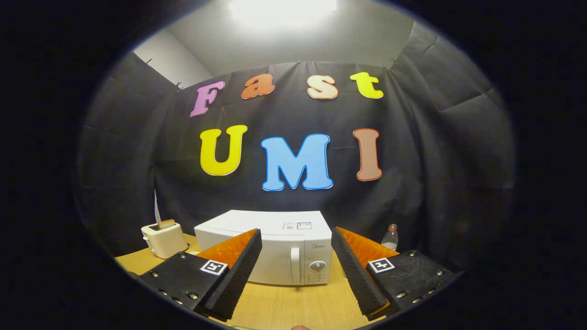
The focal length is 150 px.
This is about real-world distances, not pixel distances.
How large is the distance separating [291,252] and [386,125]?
31.65 inches

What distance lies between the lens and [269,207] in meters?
0.708

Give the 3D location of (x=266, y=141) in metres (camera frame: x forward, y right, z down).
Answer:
(0.738, -0.159, -0.169)

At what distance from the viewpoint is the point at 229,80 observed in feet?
2.689

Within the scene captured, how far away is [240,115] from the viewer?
30.44 inches

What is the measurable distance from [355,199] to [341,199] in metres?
0.070

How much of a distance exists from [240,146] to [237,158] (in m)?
0.074

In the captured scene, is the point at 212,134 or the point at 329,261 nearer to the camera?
the point at 329,261

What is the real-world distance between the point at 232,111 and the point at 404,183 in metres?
1.057

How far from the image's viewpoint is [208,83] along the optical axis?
821 mm

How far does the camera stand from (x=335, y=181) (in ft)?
2.273

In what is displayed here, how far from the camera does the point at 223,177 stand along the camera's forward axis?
2.390 feet

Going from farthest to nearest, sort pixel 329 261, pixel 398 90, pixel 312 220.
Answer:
pixel 398 90 > pixel 312 220 > pixel 329 261

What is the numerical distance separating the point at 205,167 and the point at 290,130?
1.746 feet

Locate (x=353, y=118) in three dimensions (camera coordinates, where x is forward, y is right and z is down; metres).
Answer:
(0.713, 0.295, -0.318)

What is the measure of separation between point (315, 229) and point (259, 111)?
0.739 m

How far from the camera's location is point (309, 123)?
0.731 meters

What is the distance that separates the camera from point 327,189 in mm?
695

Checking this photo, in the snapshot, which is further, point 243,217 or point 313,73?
point 313,73

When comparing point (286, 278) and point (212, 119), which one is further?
point (212, 119)

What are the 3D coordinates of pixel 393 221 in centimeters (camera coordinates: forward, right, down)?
(61.5, 49.2, 29.6)

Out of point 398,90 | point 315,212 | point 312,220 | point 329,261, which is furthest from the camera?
point 398,90

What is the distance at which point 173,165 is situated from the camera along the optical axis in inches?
28.39
